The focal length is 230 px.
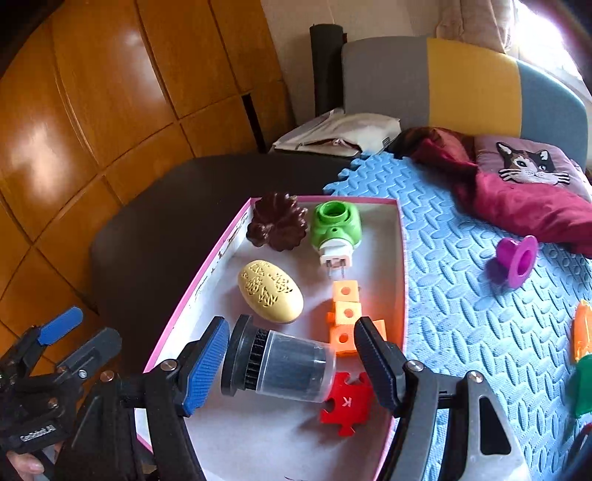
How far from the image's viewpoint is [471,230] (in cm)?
21.0

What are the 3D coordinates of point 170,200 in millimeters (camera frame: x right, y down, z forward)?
(-305, -146, 504)

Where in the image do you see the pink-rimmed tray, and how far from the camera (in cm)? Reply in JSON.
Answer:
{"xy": [207, 281], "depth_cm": 22.6}

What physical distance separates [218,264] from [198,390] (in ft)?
0.597

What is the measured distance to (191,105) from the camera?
2.474 ft

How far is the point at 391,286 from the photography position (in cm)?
18.8

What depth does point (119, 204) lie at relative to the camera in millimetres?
665

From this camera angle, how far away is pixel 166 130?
2.353 feet

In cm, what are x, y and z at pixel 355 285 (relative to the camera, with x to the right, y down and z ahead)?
(5.2, 2.2, 17.6)

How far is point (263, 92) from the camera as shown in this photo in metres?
1.015

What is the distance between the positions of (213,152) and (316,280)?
0.978 meters

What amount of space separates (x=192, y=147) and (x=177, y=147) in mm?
73

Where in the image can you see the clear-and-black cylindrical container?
(278, 365)

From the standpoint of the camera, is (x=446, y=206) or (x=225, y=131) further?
(x=225, y=131)

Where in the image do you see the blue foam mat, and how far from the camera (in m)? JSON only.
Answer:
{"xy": [463, 315], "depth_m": 0.153}

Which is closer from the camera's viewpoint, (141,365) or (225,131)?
(141,365)

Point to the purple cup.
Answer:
(518, 261)

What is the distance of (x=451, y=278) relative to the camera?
7.07 inches

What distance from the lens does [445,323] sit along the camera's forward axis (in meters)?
0.154

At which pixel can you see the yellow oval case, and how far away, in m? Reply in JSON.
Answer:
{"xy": [270, 291], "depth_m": 0.181}

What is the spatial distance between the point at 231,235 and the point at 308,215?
0.305ft

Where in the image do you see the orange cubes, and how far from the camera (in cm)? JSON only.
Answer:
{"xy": [346, 315], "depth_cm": 16.2}

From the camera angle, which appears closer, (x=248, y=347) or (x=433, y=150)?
(x=248, y=347)
